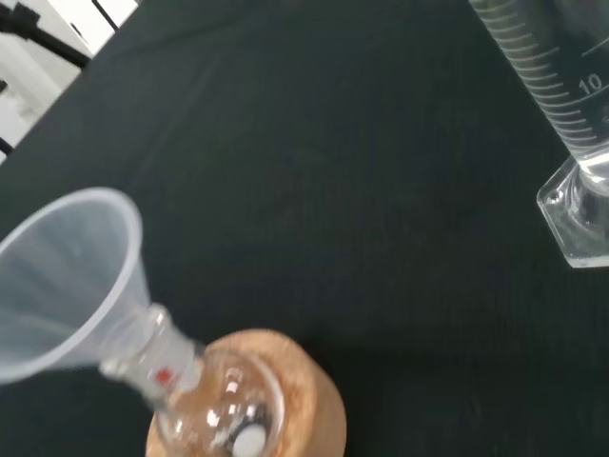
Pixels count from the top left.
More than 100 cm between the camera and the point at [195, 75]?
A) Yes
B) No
B
